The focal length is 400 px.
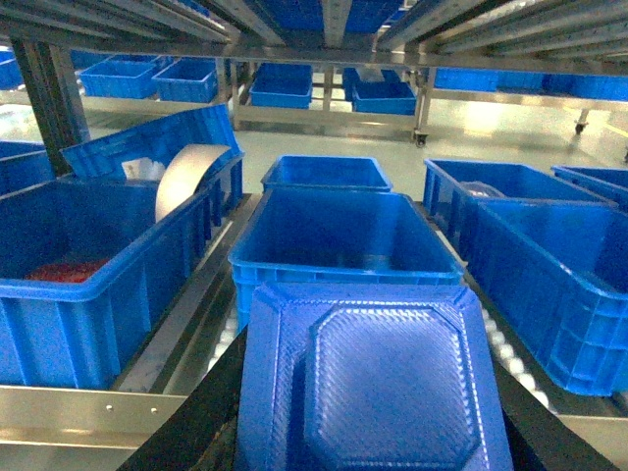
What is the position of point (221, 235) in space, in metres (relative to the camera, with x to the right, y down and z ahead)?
(-0.256, -0.025, 0.999)

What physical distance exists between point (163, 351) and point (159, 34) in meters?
0.845

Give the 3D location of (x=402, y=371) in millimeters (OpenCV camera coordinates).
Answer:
(13, 20, 63)

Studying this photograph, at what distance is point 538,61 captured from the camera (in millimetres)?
1097

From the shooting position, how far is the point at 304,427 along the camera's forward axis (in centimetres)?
6.0

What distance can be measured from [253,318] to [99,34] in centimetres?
114.9

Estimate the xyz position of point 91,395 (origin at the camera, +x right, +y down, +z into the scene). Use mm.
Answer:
(-285, 185, 487)

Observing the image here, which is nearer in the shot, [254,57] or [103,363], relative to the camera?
[103,363]

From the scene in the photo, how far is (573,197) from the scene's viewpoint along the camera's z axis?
1.038m

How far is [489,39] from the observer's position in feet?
2.710

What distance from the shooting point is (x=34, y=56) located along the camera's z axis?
0.904 m

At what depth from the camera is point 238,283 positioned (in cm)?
52.6

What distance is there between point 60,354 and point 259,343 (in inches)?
20.34

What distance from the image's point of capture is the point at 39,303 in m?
0.440

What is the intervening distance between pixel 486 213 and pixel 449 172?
523mm

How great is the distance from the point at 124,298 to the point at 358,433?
0.541 m

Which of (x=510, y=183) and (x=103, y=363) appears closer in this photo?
(x=103, y=363)

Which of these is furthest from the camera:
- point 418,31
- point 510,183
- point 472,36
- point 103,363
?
point 510,183

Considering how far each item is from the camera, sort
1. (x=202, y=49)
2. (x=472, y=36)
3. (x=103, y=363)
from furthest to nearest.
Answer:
(x=202, y=49)
(x=472, y=36)
(x=103, y=363)

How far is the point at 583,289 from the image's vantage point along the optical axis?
0.507 m

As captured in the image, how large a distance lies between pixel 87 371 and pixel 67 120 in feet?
2.462

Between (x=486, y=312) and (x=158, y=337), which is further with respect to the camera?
(x=486, y=312)

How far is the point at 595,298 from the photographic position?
0.492 metres
